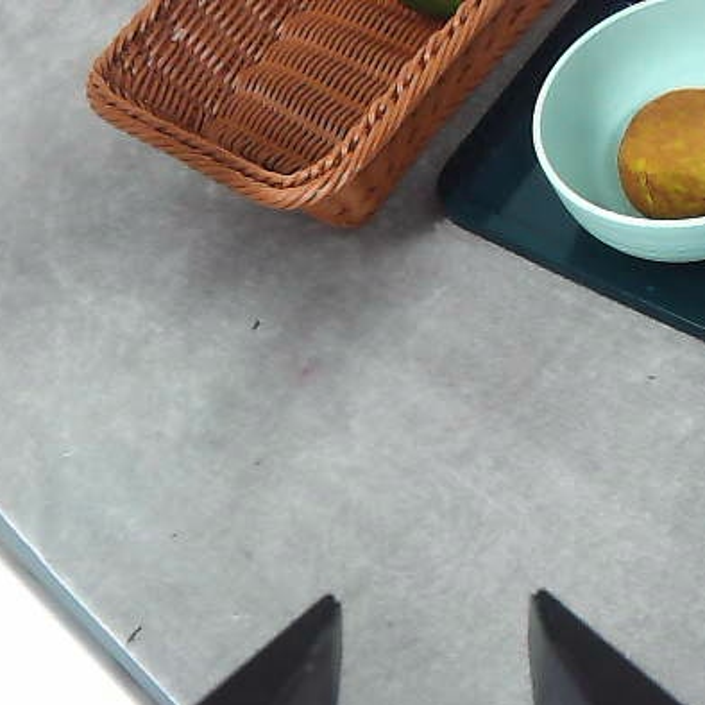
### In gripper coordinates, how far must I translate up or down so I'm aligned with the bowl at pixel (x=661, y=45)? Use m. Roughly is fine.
Up: 0.10 meters.

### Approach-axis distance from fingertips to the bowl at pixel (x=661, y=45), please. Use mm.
291 millimeters.

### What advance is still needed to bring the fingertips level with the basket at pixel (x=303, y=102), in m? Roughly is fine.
0.39 meters.

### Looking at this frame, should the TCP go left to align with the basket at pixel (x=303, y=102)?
Yes.

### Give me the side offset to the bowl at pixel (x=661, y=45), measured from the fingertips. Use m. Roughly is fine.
Right: 0.10 meters.

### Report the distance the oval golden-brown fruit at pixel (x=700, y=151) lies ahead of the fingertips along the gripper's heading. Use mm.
233 millimeters.

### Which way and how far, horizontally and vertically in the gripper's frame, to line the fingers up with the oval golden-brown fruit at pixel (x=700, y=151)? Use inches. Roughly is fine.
Right: 4 inches, up: 2 inches.

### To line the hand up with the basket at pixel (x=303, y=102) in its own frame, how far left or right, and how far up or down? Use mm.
Left: 72 millimeters, up: 77 millimeters.

